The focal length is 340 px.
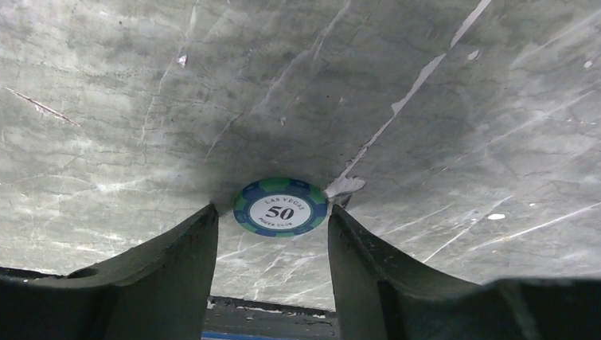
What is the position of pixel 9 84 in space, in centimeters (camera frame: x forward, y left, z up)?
(9.6, 8.5, 2.5)

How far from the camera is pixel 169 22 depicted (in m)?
0.086

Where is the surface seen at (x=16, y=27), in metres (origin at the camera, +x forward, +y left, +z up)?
(0.084, 0.073, 0.036)

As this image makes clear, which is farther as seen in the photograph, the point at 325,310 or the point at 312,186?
the point at 325,310

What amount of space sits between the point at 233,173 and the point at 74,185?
63 millimetres

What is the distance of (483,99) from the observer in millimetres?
112

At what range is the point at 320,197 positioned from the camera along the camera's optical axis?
14.2 centimetres

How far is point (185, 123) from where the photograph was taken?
0.364 feet

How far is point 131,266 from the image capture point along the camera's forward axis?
0.250 ft

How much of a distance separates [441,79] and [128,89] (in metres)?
0.094

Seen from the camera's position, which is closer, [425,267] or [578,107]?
[425,267]

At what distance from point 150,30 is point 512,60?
0.333 feet

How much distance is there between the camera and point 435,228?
0.171 metres

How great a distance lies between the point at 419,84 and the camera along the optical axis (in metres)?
0.106

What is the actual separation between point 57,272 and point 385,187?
182mm

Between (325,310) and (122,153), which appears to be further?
(325,310)

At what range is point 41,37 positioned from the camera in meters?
0.086
